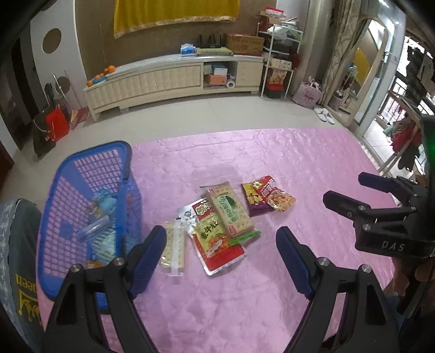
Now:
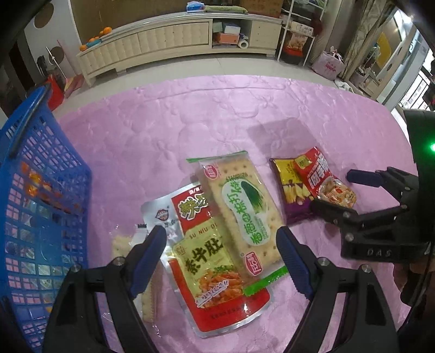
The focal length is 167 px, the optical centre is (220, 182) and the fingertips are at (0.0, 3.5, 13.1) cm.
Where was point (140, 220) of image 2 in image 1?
[177, 216]
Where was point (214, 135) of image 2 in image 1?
[211, 173]
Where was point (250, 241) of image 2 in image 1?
[230, 221]
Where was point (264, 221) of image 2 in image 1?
[237, 212]
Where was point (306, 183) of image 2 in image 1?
[260, 194]
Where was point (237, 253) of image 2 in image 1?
[225, 226]
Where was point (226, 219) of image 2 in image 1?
[219, 212]
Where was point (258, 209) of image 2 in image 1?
[233, 207]
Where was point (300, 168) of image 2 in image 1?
[256, 187]
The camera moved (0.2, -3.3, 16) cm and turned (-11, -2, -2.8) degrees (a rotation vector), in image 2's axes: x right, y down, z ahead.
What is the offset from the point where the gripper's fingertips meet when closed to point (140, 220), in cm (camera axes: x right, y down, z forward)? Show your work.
Match in image 1: (177, 216)
Lens distortion: too large to triangulate
Depth: about 13.9 cm
Right of the camera: about -7.3 cm
Down from the camera: about 3.5 cm
From the fingertips = (right, down, depth) - fingertips = (-7.3, 3.5, 13.9) - (0.0, 3.5, 13.1) = (-7.3, 0.0, 0.8) cm
Between the fingers? no
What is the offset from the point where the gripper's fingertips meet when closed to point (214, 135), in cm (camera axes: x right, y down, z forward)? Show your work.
Match in image 1: (211, 173)
Lens distortion: small
Corrected for the turn = (211, 173) rotated by (11, 2, 2.8) degrees = (218, 140)
Shift in y = 140 - 135 = 5 px, too small to triangulate
Depth: about 18.2 cm
Right of the camera: about -0.6 cm
Down from the camera: about -5.3 cm
From the fingertips = (right, down, depth) - fingertips = (-0.6, -5.3, 18.2) - (0.0, 3.5, 13.1) = (-0.6, -8.8, 5.1) cm
Between the fingers? no
